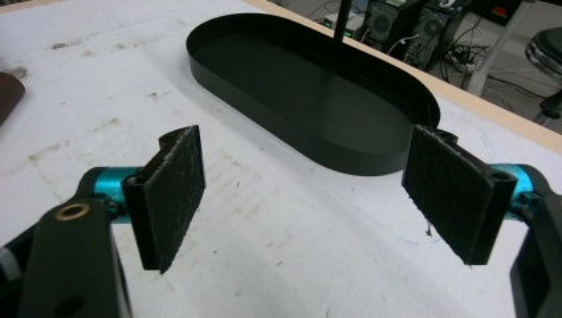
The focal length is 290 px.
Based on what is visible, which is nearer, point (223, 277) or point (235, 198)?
point (223, 277)

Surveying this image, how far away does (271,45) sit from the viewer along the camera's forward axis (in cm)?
39.3

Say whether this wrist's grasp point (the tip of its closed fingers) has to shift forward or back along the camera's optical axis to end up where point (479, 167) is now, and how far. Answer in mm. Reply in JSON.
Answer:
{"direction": "back", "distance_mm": 36}

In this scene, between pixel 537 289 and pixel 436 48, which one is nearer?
pixel 537 289

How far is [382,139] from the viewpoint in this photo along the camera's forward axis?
28.4 centimetres

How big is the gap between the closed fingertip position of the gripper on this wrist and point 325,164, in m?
0.145

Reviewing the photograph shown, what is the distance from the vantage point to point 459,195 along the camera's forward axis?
0.267 feet

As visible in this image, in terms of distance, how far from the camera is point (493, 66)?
5.509 ft

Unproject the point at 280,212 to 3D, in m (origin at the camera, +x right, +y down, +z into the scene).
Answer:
(0.000, 0.042, 0.222)

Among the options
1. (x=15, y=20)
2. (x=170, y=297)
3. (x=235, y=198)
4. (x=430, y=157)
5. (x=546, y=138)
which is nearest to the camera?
(x=430, y=157)

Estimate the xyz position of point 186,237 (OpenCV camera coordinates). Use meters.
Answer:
(-0.067, 0.056, 0.203)

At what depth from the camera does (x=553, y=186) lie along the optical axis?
0.847 ft

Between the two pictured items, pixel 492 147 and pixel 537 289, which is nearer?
pixel 537 289

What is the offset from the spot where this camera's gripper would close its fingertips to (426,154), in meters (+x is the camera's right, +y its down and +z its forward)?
(0.041, -0.008, -0.015)

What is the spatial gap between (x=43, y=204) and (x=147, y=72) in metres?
0.184

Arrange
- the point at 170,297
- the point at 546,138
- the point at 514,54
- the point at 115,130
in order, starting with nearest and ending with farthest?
the point at 170,297 → the point at 115,130 → the point at 546,138 → the point at 514,54

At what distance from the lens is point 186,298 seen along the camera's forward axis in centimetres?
17.6

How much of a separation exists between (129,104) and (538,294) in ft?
1.070

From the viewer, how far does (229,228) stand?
0.688 ft

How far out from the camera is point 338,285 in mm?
188

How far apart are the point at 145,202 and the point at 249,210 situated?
0.505 ft

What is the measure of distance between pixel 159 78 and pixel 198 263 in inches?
8.91

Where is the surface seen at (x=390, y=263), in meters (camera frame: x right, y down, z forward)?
(0.077, 0.073, 0.200)

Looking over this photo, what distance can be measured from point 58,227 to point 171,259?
0.030 metres

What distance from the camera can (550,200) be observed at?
2.77 inches

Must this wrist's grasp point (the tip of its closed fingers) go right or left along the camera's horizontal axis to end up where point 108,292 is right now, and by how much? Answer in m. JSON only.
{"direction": "left", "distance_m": 0.038}

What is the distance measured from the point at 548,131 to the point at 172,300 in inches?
17.05
